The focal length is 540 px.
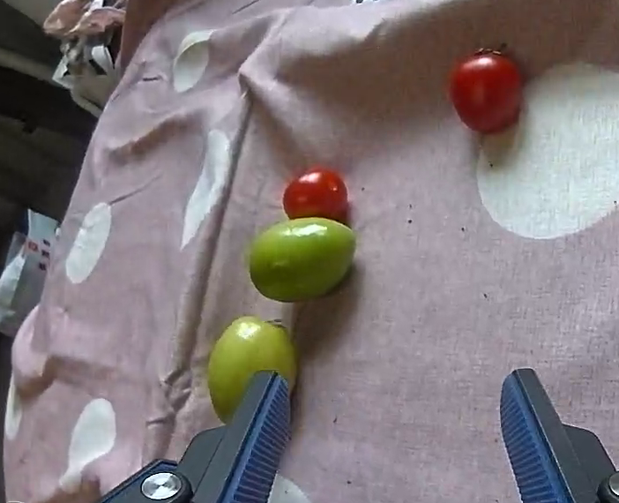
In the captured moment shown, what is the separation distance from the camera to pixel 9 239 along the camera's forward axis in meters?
2.075

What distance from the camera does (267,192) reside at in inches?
10.42

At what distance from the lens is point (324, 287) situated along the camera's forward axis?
0.694 ft

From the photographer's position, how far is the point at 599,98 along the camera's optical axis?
169 mm

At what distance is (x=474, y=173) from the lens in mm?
197

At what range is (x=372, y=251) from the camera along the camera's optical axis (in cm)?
21.7

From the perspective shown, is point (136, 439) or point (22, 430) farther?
point (22, 430)

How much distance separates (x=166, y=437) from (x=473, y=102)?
185mm

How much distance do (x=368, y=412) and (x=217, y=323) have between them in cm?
8.7

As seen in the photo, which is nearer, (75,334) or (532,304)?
(532,304)

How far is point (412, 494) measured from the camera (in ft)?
0.533

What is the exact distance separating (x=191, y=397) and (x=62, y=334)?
0.218 m

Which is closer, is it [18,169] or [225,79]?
[225,79]

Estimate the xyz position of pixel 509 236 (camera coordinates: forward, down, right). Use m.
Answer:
(0.176, -0.005, 0.067)

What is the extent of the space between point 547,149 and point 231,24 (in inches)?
12.17

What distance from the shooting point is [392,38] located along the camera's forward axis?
0.218 m

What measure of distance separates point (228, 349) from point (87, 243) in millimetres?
277

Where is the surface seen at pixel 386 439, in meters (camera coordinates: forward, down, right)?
(0.178, 0.065, 0.025)

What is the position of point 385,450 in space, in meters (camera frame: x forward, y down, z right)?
(0.177, 0.068, 0.025)

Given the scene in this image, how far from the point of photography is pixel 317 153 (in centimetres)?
25.1

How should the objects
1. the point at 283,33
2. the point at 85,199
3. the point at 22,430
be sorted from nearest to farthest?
the point at 283,33
the point at 22,430
the point at 85,199

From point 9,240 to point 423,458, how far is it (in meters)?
2.329

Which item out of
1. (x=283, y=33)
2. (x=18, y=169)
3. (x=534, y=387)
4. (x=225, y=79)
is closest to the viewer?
(x=534, y=387)
